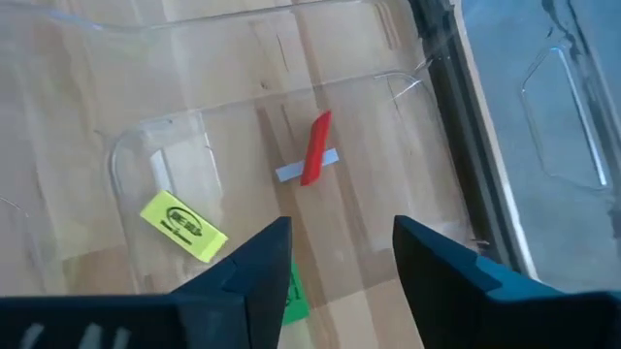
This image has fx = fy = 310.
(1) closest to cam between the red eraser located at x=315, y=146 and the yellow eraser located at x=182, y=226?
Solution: yellow eraser
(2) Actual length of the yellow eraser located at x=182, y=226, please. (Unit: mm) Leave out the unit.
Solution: 51
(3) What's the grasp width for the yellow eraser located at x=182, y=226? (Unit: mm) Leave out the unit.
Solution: 21
